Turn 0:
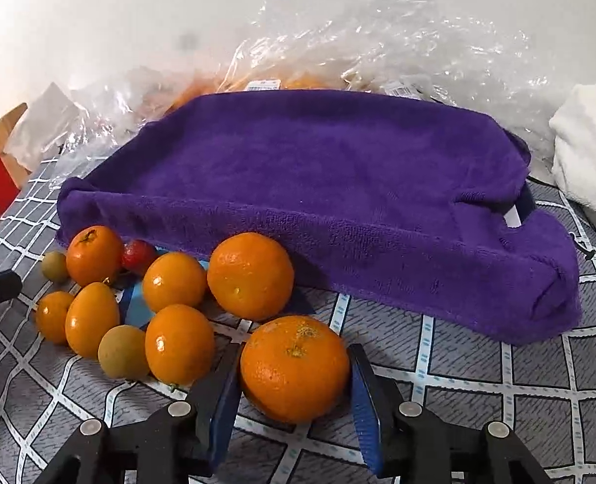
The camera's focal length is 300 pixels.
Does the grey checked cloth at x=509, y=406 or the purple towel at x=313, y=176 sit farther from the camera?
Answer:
purple towel
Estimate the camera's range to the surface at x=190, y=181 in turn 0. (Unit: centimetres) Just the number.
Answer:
23.7
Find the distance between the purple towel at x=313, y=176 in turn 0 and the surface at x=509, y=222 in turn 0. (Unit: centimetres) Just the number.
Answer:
14.2
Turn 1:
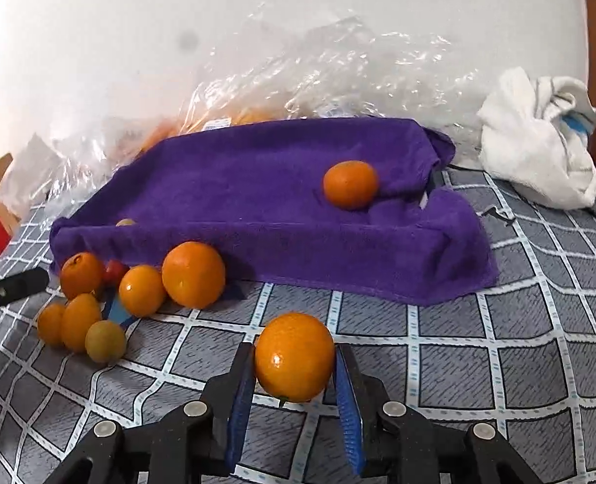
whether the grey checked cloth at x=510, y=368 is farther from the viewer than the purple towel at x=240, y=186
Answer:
No.
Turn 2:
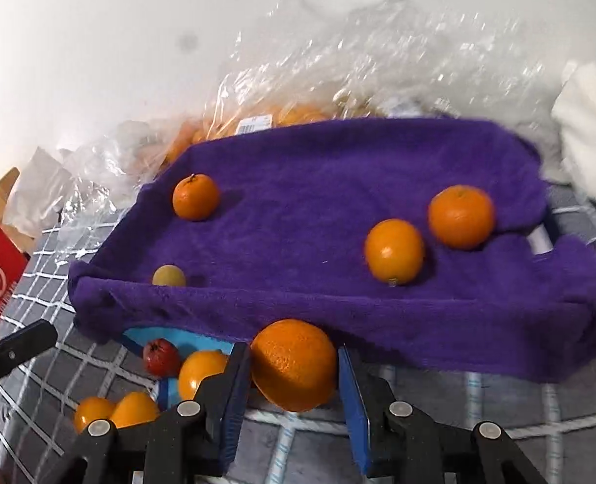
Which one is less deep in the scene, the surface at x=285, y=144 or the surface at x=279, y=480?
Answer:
surface at x=279, y=480
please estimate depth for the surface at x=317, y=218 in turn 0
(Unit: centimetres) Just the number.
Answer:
13.3
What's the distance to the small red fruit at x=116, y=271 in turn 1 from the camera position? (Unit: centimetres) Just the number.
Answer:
19.8
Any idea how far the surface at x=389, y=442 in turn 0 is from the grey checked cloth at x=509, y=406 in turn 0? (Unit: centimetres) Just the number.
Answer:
7.6
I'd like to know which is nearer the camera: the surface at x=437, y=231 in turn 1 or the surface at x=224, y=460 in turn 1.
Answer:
surface at x=224, y=460 in turn 1
